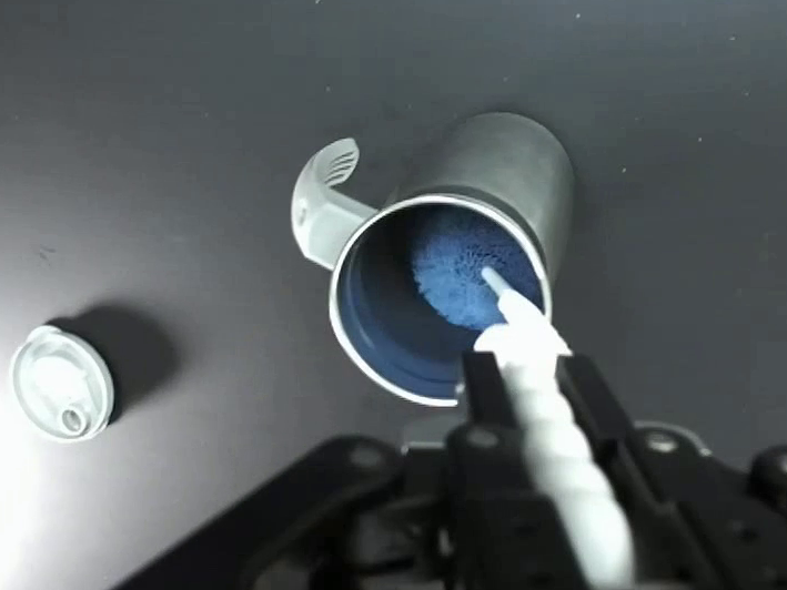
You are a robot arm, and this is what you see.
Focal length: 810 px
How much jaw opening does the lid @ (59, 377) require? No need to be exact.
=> 90 mm
